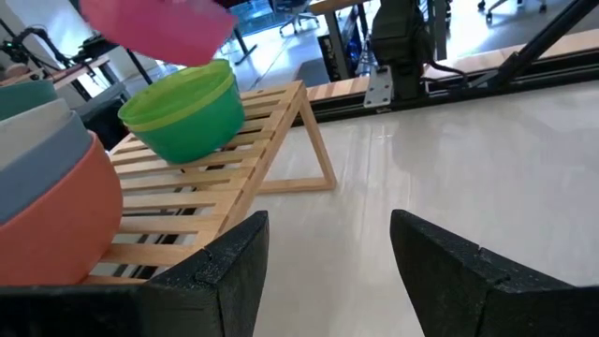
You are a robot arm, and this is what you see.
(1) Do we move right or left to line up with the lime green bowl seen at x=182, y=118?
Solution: I'd say left.
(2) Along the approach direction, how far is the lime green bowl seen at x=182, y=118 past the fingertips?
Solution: 0.175 m or so.
